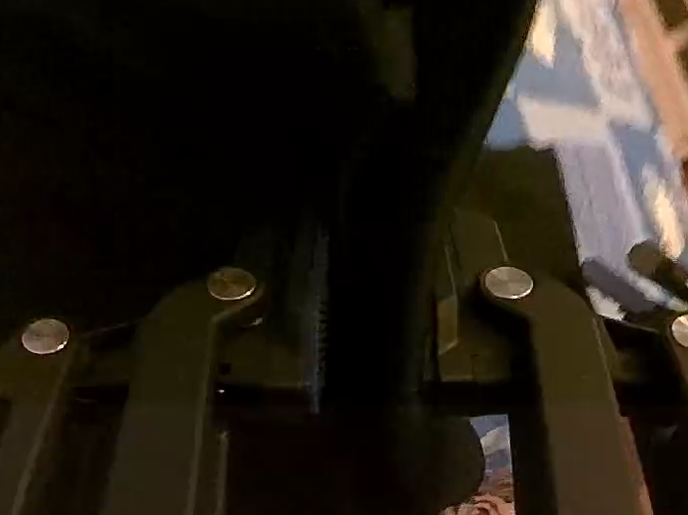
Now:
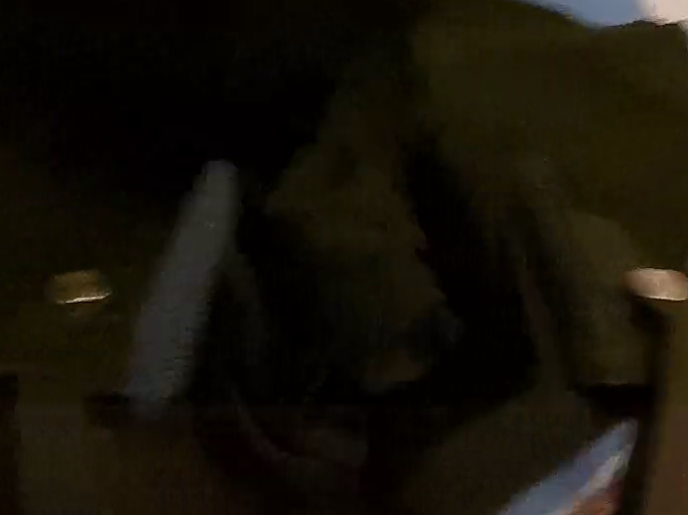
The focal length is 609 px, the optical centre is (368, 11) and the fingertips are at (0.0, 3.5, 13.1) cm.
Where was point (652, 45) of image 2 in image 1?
[532, 164]
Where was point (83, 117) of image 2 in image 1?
[216, 171]
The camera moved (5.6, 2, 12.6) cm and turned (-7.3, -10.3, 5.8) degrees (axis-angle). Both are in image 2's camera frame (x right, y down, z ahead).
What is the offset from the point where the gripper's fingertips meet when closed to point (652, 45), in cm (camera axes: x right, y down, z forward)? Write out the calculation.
Match in image 1: (532, 164)
Lens distortion: too large to triangulate
Estimated depth ~ 24.2 cm
Right of the camera ~ 12.2 cm
Down from the camera ~ 1.4 cm
Offset = (right, down, depth) - fingertips = (12.2, 1.4, 24.2) - (0.0, 3.5, 13.1) = (12.2, -2.1, 11.1) cm
Would the fingertips close on that exact spot? no
